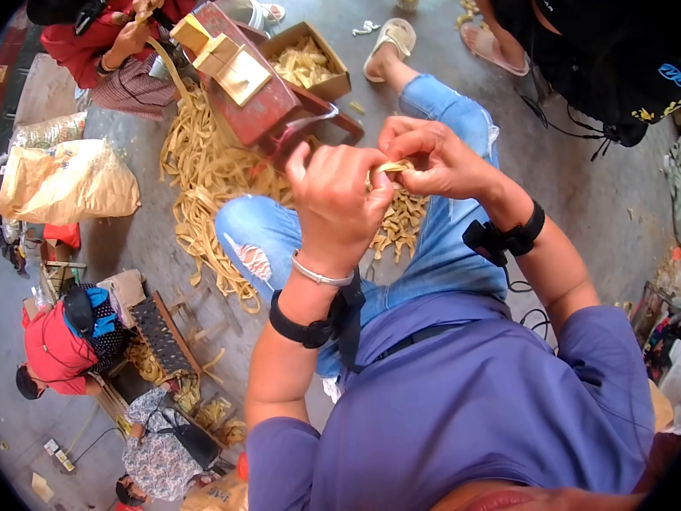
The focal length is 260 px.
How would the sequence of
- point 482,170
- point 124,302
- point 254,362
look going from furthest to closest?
point 124,302
point 254,362
point 482,170

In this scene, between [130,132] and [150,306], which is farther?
[130,132]

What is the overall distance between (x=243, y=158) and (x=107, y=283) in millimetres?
955

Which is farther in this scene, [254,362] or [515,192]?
[254,362]

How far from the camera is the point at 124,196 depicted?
924 mm

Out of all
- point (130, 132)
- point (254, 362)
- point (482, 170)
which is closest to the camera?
point (482, 170)

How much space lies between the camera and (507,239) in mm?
247

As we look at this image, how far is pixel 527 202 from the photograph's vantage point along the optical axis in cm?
22.2

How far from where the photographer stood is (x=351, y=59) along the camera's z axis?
697 mm

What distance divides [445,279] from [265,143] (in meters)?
0.48

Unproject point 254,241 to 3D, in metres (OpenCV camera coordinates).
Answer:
(-0.128, -0.020, 0.378)

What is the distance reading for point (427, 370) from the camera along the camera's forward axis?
0.22m

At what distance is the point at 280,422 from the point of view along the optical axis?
0.23 meters

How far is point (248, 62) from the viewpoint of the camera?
341mm

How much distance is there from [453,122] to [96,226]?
2.00 m

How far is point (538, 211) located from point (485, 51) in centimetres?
75.9

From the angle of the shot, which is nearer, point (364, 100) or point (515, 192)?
point (515, 192)

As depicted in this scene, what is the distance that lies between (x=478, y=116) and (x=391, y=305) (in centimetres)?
35.7

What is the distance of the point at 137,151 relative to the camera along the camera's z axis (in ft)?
3.16

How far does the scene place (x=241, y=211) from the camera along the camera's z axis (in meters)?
0.38

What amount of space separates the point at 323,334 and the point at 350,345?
0.422 feet

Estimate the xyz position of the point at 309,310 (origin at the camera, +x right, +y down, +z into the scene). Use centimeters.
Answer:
(-2.9, 5.2, 24.2)

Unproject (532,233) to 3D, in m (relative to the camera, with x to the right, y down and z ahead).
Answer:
(0.210, -0.023, 0.228)
